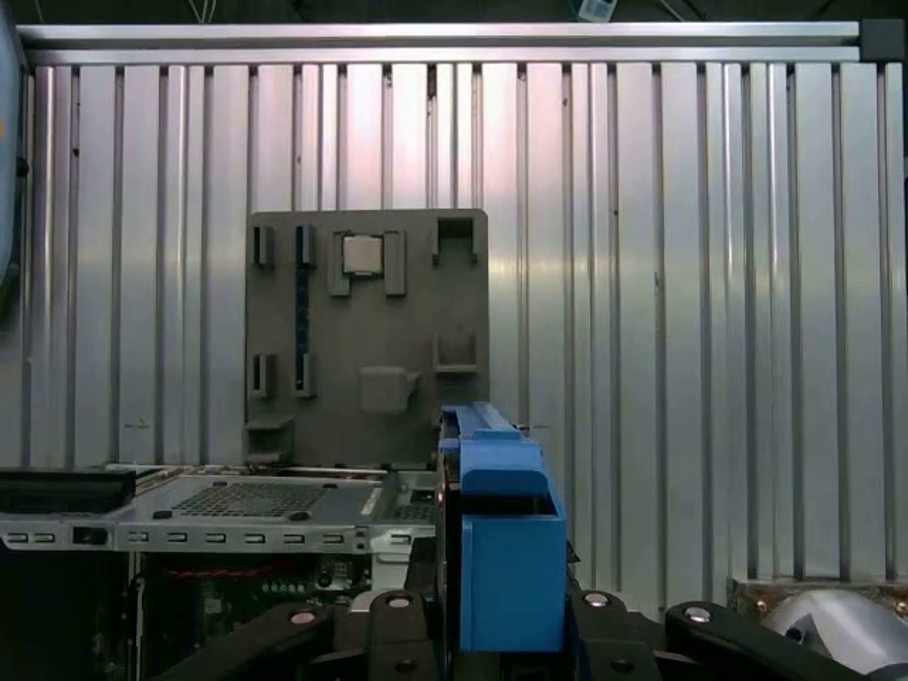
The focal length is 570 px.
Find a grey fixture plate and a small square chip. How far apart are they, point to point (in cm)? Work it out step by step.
Grey fixture plate: pixel (369, 341), depth ≈ 48.4 cm
Small square chip: pixel (363, 254), depth ≈ 47.8 cm
Offset in the image plane ≈ 7.3 cm
Depth offset = 48.4 − 47.8 = 0.6 cm
Straight-line distance = √(offset in the image plane² + depth offset²) = √(7.3² + 0.6²) = 7.3 cm
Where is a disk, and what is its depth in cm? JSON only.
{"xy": [501, 546], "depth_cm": 11.2}
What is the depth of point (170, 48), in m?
0.501
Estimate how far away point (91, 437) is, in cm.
49.0
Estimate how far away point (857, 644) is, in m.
0.416
